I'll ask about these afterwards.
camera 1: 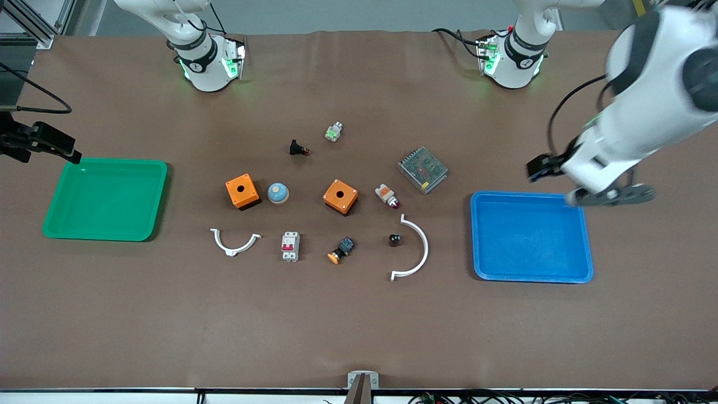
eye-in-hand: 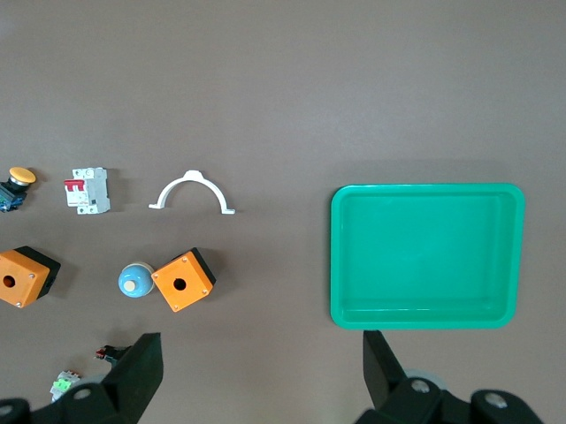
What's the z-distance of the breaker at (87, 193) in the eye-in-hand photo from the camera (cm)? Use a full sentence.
Seen from the camera, the breaker at (87, 193) in the eye-in-hand photo lies at a depth of 55.8 centimetres.
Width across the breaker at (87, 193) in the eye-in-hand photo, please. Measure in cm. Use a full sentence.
The real width of the breaker at (87, 193) in the eye-in-hand photo is roughly 6.5 centimetres.
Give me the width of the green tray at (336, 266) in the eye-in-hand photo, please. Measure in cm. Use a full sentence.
The green tray at (336, 266) in the eye-in-hand photo measures 33.0 centimetres across.
